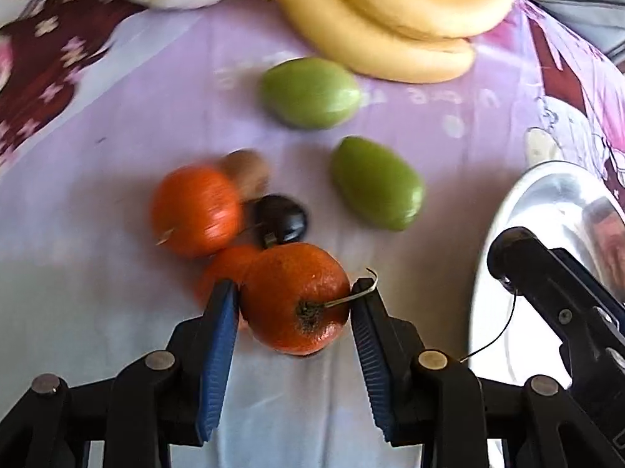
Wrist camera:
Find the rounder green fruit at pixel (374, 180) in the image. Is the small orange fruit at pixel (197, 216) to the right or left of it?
left

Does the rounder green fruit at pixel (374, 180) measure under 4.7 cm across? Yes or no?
Yes.

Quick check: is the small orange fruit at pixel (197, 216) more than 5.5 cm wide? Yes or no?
No.

